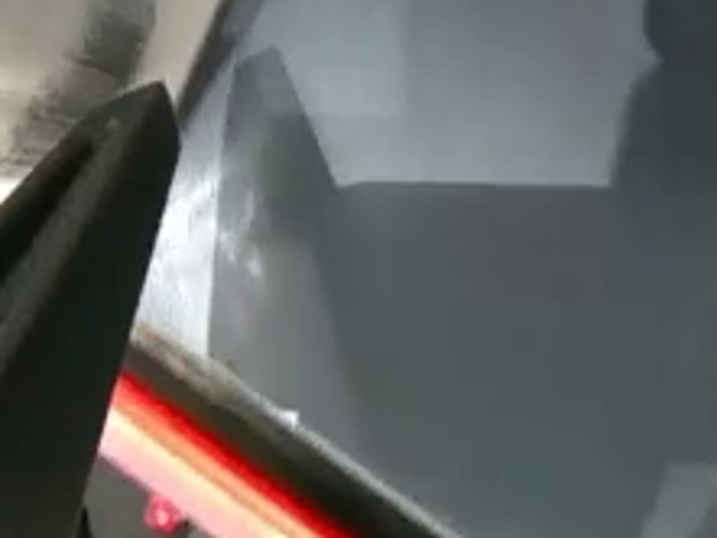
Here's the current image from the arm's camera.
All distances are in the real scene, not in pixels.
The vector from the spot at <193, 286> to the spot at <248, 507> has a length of 3 centimeters.
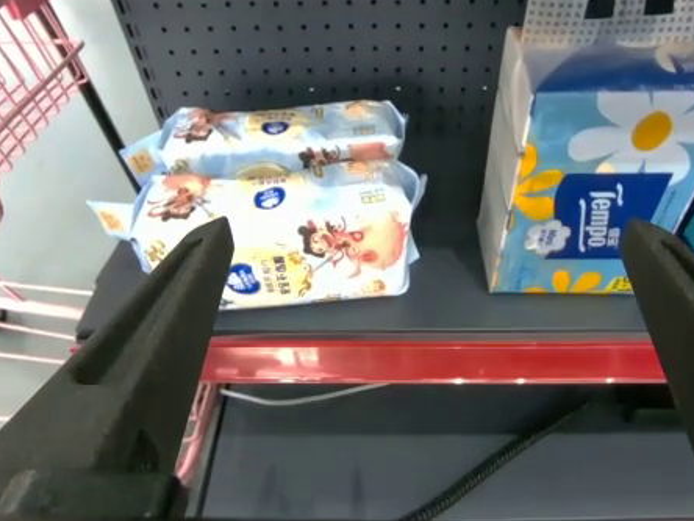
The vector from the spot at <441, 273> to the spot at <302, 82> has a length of 28 centimeters.
